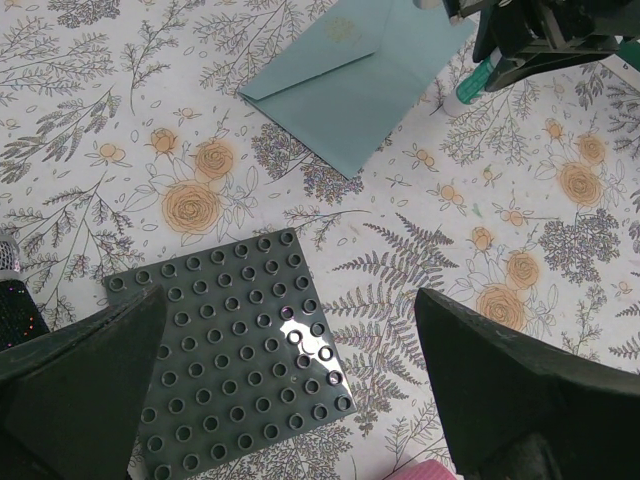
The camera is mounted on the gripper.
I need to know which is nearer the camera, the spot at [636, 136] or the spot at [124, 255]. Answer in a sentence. Checking the spot at [636, 136] against the spot at [124, 255], the one with less depth is the spot at [124, 255].
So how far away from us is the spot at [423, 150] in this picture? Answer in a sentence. The distance from the camera to the spot at [423, 150] is 356 mm.
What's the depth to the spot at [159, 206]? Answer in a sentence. The estimated depth of the spot at [159, 206] from the camera is 289 mm.
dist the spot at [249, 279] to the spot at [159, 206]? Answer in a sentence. Measured in 3D, the distance from the spot at [249, 279] to the spot at [159, 206] is 82 mm.
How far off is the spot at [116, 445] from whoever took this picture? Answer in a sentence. The spot at [116, 445] is at a depth of 107 mm.
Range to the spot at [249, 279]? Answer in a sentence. The spot at [249, 279] has a depth from the camera of 277 mm.
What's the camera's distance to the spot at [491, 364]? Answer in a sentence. The spot at [491, 364] appears at a camera distance of 95 mm.
